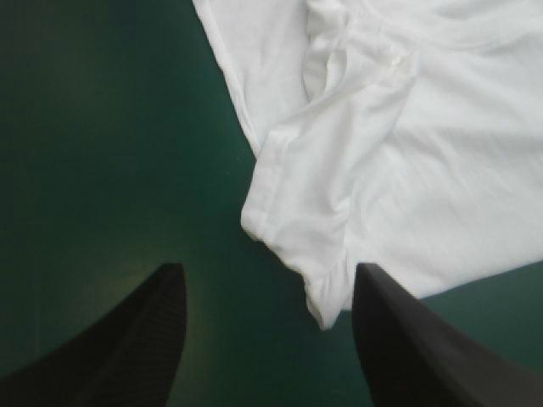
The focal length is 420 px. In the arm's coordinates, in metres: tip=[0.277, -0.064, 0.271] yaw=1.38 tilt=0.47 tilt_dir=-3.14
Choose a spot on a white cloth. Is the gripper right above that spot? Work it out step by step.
White cloth: pixel (404, 167)
Spot straight below the gripper: (295, 252)
Error right in the picture ≈ 0.079 m
Error up in the picture ≈ 0.057 m
Picture right, in the arm's axes = (cos(yaw), sin(yaw)) = (cos(1.38), sin(1.38)) = (0.190, 0.982)
Picture up, in the arm's axes = (-sin(yaw), cos(yaw)) = (-0.982, 0.190)
Move = error right × picture right + error up × picture up = 0.079 × (0.190, 0.982) + 0.057 × (-0.982, 0.190) = (-0.041, 0.088) m
Target = tip + move = (0.277, -0.064) + (-0.041, 0.088) = (0.236, 0.024) m
Length of the move = √((-0.041)² + 0.088²) = 0.097 m
Lined up (within 0.02 m)? 0.097 ≥ 0.02, so no
